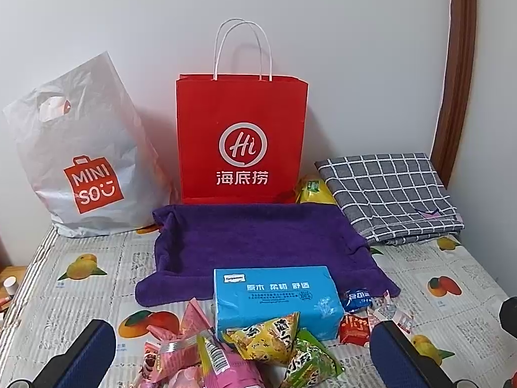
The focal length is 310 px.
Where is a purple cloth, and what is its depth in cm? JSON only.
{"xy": [202, 238], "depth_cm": 54.3}
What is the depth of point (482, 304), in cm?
41.6
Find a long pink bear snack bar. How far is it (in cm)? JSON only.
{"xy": [233, 385], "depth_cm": 25.2}
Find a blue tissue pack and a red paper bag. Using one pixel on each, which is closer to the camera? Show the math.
Blue tissue pack: pixel (249, 297), depth ≈ 35.5 cm
Red paper bag: pixel (238, 126), depth ≈ 50.0 cm
Depths: 35.5 < 50.0
Closer: blue tissue pack
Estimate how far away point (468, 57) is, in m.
0.533
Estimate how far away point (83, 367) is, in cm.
7.9
